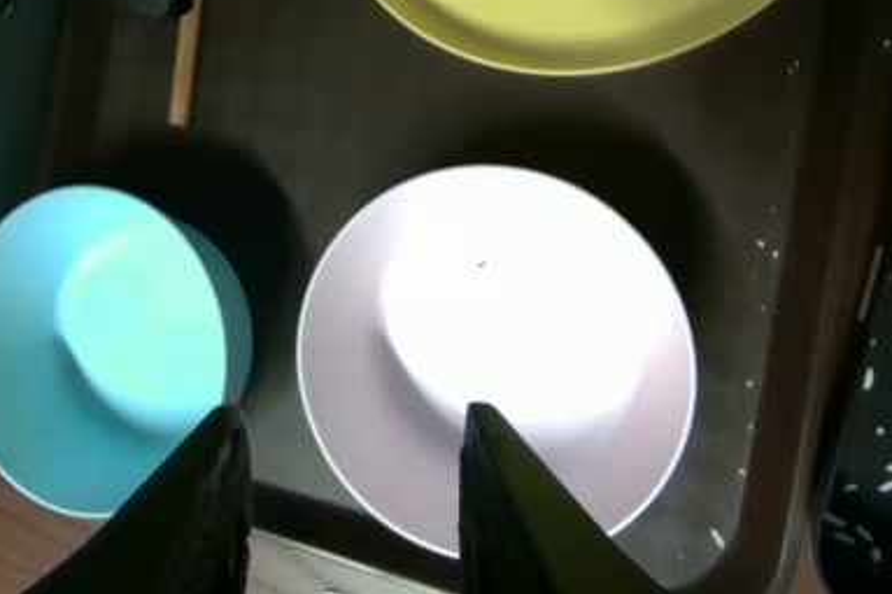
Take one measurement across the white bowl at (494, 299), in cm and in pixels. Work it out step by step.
True size ~ 12.2 cm
Edge pixels: (302, 383), (687, 328)
Size in the image = sqrt((687 - 302)**2 + (383 - 328)**2) = 389 px
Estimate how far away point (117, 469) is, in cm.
29.7
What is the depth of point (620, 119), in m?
0.262
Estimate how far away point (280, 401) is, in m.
0.298
